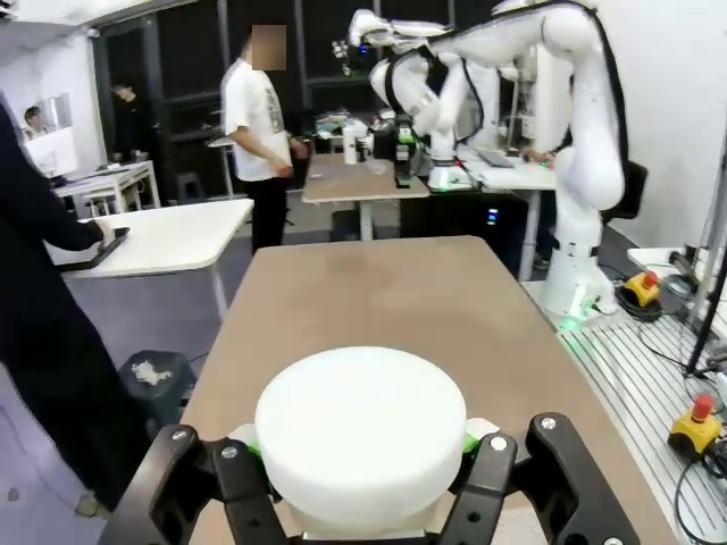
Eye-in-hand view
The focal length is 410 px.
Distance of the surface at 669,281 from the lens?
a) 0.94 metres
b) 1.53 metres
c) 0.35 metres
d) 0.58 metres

a) 0.94 metres

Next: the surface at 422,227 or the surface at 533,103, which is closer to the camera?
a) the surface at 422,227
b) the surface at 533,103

a) the surface at 422,227

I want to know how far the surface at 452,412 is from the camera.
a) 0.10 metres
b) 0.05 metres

a) 0.10 metres

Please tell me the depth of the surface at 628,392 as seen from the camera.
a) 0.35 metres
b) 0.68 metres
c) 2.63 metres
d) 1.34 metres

b) 0.68 metres

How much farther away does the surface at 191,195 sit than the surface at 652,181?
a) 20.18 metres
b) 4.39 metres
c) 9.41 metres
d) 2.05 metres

d) 2.05 metres

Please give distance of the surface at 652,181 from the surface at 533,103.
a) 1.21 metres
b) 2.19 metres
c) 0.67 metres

b) 2.19 metres

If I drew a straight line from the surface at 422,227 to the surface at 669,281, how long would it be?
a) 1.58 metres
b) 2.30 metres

a) 1.58 metres

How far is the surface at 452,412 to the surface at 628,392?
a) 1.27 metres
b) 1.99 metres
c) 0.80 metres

c) 0.80 metres

